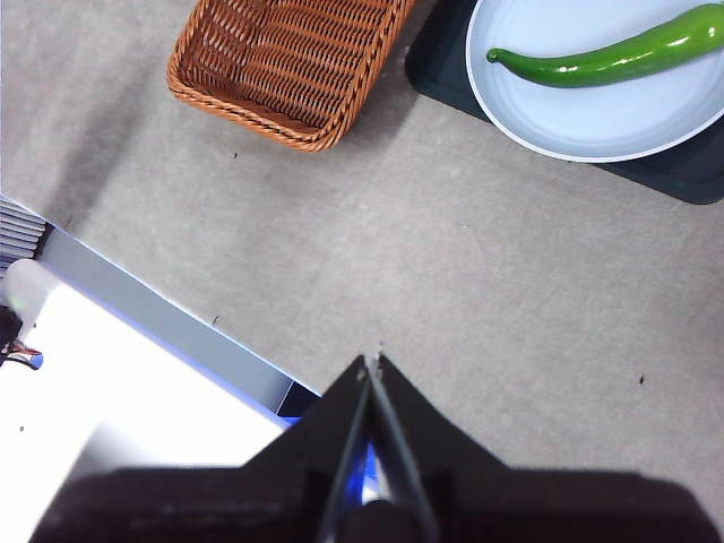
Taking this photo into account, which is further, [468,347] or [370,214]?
[370,214]

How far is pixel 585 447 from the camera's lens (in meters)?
0.348

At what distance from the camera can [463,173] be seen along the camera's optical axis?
1.352ft

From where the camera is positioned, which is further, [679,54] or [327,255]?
[327,255]

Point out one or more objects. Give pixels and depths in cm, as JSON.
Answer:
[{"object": "plate", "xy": [565, 123], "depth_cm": 38.6}, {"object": "pepper", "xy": [610, 58], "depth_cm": 35.6}]

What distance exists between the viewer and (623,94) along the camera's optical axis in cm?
37.6

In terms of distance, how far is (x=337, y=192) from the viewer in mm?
445

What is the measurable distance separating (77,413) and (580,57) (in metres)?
0.544

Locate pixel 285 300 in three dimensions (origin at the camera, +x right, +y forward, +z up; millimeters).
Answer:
(-74, 444, -26)

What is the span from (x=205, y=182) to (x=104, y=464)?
28.4cm

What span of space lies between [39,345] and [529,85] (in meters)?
0.538

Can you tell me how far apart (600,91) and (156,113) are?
42.1 centimetres

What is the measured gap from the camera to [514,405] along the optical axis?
1.207 ft

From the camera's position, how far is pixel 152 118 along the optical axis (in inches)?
20.93

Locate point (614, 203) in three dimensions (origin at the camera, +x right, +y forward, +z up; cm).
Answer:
(17.6, 37.1, 4.8)

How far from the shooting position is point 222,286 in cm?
46.8

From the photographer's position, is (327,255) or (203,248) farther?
(203,248)

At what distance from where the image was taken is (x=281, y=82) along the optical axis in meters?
0.474
